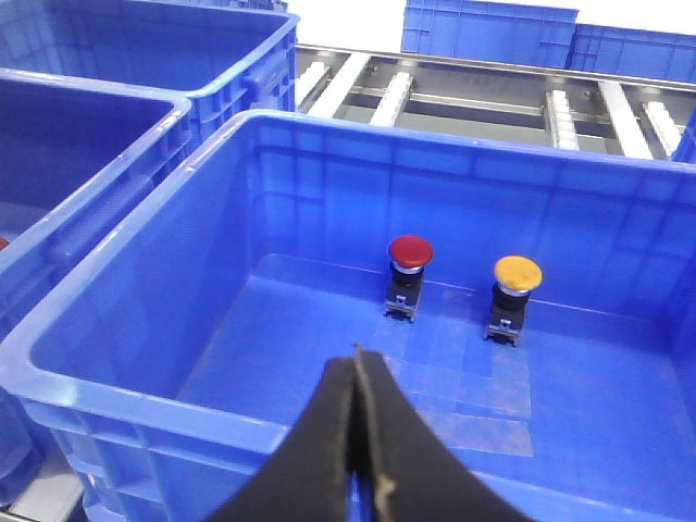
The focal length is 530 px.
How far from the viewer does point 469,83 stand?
37.85 inches

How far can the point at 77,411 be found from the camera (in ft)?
0.765

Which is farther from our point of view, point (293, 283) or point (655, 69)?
point (655, 69)

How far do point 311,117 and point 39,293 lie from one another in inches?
9.61

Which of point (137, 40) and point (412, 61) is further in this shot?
point (412, 61)

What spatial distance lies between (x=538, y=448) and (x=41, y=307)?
1.092 feet

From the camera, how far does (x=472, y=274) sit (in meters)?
0.499

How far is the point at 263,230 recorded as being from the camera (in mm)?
522

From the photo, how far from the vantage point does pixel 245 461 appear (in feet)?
0.754

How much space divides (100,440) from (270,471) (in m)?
0.211

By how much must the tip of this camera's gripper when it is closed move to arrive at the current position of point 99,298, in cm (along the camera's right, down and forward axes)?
(-14.3, -0.5, 18.4)

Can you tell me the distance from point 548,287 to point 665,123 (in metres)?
0.499

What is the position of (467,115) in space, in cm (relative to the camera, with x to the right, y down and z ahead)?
(20.8, -24.4, 97.1)

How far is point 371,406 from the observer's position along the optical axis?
3.54 inches

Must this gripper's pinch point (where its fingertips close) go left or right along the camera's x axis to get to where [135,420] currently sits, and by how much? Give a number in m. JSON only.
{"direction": "left", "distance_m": 0.091}

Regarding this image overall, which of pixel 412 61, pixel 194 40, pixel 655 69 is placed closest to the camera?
pixel 194 40

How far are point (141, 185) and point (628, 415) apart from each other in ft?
1.338

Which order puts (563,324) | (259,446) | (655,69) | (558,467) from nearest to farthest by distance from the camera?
(259,446) < (558,467) < (563,324) < (655,69)

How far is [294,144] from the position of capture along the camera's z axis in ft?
1.532

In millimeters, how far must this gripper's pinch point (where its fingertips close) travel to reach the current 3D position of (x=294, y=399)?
310

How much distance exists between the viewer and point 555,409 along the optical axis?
1.350 feet

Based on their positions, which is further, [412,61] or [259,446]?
[412,61]

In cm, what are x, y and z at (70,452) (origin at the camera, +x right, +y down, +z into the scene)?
(-13.9, 10.0, 26.6)

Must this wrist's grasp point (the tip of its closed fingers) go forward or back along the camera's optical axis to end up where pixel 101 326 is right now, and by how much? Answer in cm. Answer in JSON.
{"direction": "forward", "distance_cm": 18.8}

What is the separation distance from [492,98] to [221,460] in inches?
34.36

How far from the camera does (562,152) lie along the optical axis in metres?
0.419

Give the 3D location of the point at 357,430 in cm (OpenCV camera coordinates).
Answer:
(0.1, 3.2, 9.4)
